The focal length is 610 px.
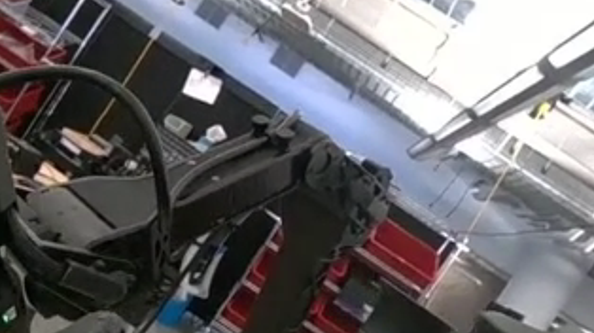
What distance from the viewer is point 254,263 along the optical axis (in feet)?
14.313

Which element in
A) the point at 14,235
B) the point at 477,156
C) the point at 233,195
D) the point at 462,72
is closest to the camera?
the point at 14,235

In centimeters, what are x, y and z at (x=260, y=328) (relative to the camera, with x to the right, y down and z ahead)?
(-3.4, 14.6, 54.0)

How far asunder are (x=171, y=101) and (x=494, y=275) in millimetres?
2769

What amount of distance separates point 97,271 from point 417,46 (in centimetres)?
429.1

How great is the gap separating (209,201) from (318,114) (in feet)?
14.919

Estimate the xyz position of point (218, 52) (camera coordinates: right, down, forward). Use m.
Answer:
(-0.636, -0.893, 4.948)

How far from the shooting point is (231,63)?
4.938 metres

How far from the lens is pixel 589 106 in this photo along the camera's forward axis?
3795 millimetres

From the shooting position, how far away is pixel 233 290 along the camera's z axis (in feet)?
14.289

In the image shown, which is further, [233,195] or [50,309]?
[233,195]

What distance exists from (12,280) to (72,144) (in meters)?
2.085

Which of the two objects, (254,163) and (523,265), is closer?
(254,163)

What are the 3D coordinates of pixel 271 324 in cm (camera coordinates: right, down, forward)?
(-2.4, 14.1, 53.5)

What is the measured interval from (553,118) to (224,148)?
4264 millimetres

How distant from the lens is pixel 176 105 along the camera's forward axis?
4.832 meters

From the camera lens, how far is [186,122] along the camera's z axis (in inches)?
189.76

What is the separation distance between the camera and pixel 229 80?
490.8cm

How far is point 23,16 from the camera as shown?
15.553 feet

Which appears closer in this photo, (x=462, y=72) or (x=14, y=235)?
(x=14, y=235)

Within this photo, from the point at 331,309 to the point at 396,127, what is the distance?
1.509 metres

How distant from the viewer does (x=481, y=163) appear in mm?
4788

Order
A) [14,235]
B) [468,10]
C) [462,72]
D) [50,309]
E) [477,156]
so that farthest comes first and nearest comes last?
[477,156] > [462,72] > [468,10] > [50,309] > [14,235]
